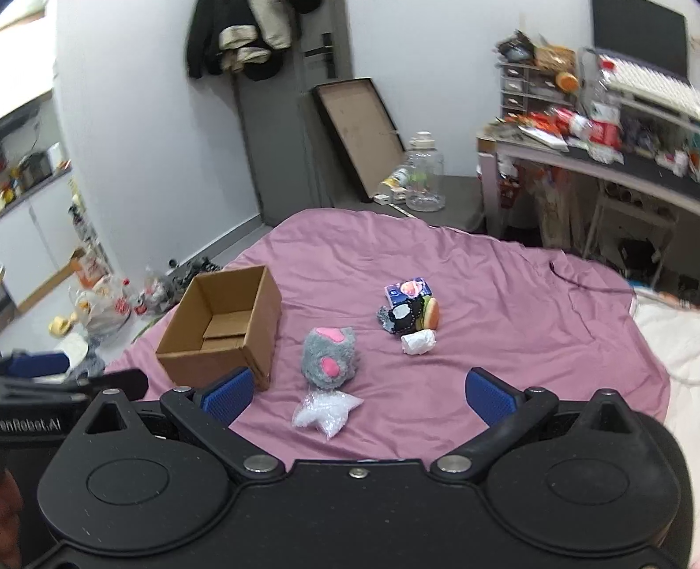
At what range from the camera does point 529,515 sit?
0.037 m

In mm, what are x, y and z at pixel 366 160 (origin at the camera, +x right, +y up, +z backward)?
(53, 417, -1055)

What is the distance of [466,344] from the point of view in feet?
1.548

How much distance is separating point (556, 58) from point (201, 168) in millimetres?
1662

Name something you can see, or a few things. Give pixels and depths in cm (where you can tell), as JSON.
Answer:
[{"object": "white wad", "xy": [418, 342], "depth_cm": 44.4}, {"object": "burger toy", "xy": [431, 313], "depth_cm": 49.2}, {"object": "blue tissue pack", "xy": [406, 290]}, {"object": "purple bed sheet", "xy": [503, 286], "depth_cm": 56.2}]

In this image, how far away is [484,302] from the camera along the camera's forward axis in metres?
0.536

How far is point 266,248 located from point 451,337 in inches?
20.14

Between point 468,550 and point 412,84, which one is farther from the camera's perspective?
point 412,84

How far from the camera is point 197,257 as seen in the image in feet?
5.479

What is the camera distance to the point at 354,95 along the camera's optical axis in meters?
1.058

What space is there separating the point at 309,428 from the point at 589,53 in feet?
3.876

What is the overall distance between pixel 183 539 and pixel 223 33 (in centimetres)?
153.4

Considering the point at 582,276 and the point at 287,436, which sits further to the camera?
the point at 582,276

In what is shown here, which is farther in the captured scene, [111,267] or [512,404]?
[111,267]

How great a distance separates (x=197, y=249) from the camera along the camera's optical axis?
1.688 metres

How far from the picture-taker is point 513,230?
1083 mm

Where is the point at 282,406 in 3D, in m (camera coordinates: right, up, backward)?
(-0.095, -0.170, -0.429)

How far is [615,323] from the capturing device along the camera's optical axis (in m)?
0.435
